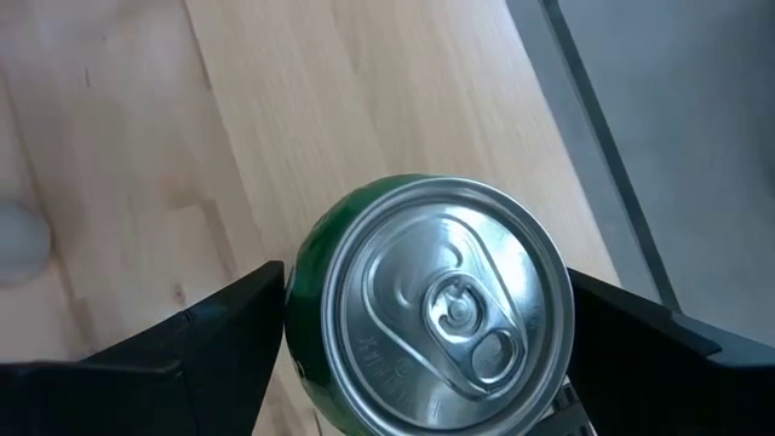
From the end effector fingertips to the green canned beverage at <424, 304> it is 0.033 m.
